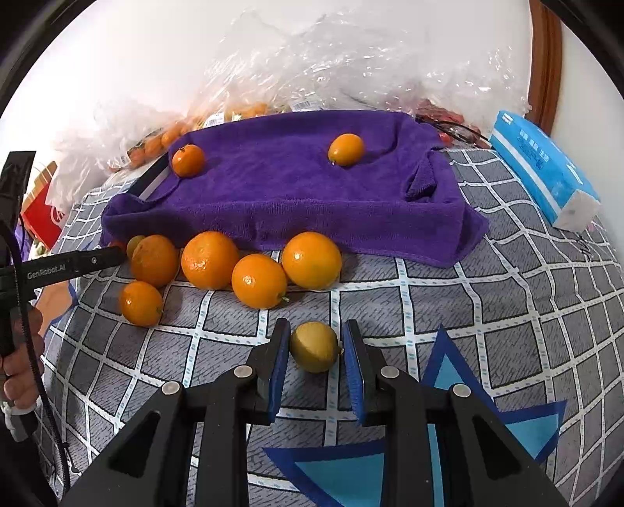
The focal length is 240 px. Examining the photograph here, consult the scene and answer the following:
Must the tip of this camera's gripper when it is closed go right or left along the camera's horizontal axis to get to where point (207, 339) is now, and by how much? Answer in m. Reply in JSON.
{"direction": "left", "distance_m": 0.067}

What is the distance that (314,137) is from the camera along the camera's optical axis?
27.2 centimetres

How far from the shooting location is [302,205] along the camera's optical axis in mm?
142

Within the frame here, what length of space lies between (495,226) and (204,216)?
0.751 feet

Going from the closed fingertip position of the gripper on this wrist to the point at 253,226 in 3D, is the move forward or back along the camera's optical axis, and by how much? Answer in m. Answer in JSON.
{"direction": "forward", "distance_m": 0.025}

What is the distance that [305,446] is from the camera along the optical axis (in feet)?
0.289

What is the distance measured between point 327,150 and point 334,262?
17.0cm

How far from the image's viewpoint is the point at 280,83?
0.302 m

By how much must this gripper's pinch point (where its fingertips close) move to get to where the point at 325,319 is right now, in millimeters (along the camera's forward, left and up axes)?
(3, -4, 6)

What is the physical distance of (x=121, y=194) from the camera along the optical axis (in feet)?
0.645

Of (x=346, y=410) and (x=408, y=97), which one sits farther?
(x=408, y=97)

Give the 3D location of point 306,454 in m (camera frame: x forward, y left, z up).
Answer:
(0.084, 0.005, -0.085)

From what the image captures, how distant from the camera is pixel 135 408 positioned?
0.314 ft

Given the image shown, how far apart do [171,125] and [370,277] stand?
1.578ft

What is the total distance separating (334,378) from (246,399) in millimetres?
57

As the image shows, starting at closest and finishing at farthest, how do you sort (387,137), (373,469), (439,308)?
(373,469), (439,308), (387,137)

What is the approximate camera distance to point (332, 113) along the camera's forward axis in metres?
0.260

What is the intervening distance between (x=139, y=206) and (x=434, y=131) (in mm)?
346

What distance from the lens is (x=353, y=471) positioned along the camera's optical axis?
0.249ft

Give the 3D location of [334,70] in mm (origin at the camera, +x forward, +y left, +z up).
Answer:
(239, -24, 258)

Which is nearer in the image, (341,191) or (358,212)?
(358,212)

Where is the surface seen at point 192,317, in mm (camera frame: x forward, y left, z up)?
(140, 81, -34)

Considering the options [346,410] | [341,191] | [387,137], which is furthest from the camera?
[387,137]

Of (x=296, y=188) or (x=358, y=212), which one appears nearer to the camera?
(x=358, y=212)

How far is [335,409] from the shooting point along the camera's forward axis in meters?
0.101

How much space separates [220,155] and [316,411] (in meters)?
0.309

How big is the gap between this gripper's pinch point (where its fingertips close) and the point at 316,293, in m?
0.025
